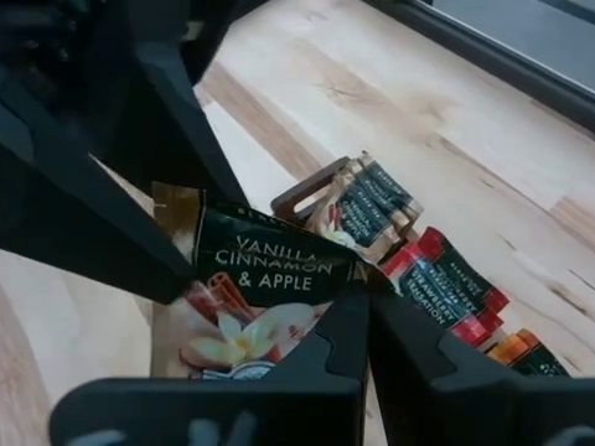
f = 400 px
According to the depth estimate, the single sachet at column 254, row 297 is 0.106m from the camera.
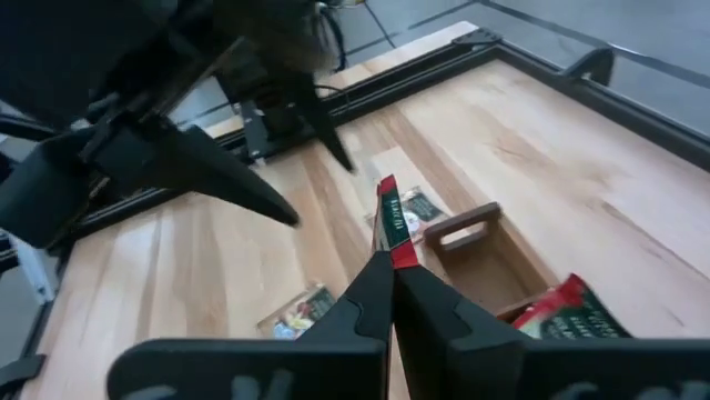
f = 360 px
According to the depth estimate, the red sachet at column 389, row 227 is 0.118m from the camera.
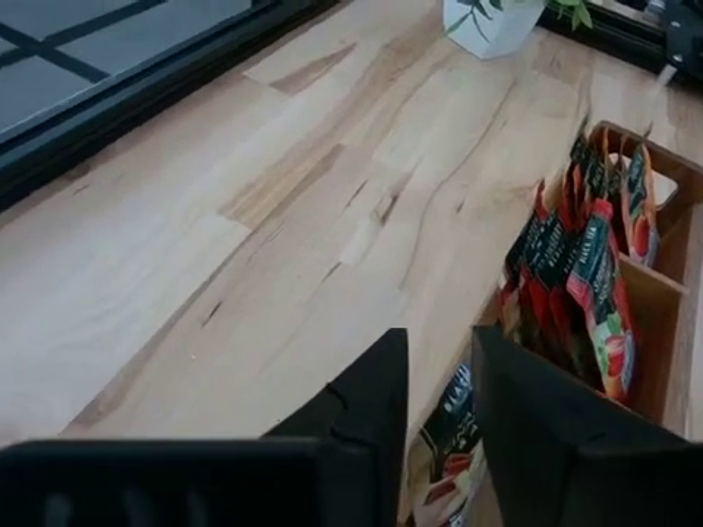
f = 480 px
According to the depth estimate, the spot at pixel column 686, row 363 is 0.167m from the camera.
